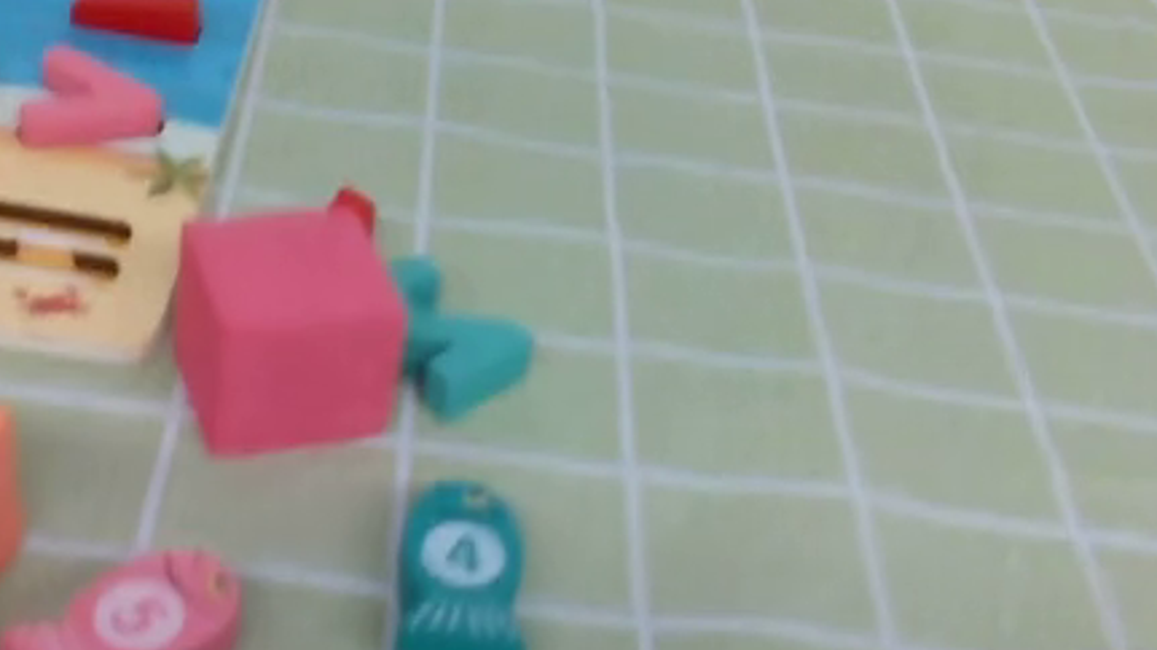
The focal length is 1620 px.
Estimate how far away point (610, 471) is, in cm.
34.5
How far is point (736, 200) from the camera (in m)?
0.436
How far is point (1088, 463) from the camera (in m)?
0.375
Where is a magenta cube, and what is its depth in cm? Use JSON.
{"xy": [288, 310], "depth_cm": 31.1}
